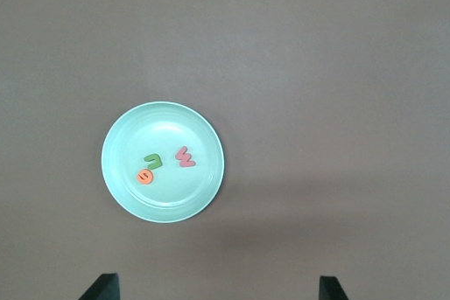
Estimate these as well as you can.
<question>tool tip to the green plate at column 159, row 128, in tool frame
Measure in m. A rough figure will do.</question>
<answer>Go 0.13 m left, 0.07 m up and 0.41 m forward.</answer>
